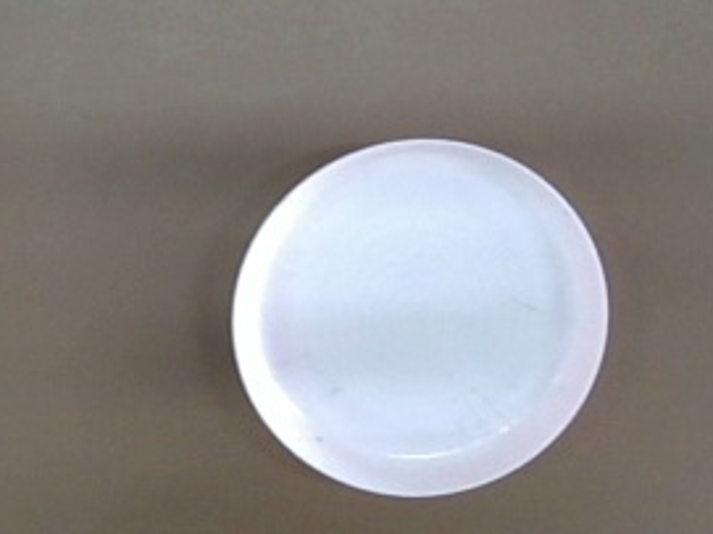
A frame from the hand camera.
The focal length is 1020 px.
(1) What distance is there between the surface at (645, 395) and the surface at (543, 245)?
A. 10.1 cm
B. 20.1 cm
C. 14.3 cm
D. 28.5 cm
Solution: A
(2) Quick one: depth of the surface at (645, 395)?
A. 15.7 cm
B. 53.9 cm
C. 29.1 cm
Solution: B
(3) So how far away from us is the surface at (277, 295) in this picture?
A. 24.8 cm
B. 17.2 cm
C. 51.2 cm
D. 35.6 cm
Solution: C
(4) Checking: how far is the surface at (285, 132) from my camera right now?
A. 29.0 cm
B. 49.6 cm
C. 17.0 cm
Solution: B
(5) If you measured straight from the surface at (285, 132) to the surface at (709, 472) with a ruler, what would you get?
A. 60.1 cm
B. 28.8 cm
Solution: B
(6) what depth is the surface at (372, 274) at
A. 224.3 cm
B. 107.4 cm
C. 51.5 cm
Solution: C
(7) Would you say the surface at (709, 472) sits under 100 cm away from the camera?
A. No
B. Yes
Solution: B
